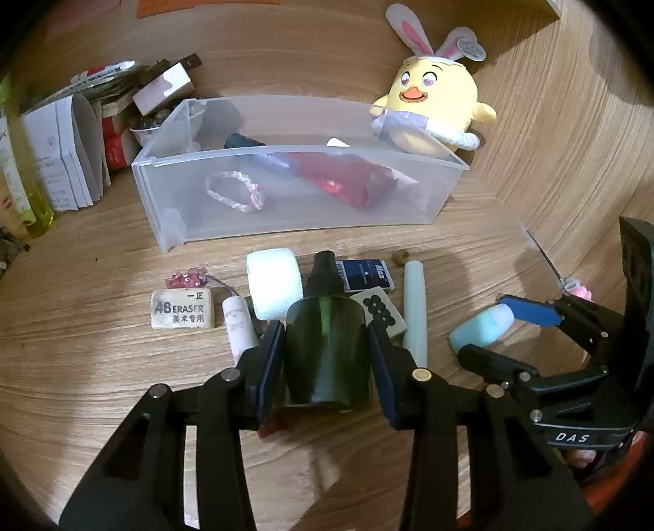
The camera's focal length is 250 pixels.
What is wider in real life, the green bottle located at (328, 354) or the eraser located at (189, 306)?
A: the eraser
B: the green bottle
B
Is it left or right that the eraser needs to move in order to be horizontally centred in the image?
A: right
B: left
A
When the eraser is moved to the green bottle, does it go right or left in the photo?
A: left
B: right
B
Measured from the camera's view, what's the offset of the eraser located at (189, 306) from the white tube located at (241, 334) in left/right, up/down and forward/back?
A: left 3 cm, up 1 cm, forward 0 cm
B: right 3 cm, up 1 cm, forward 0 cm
A
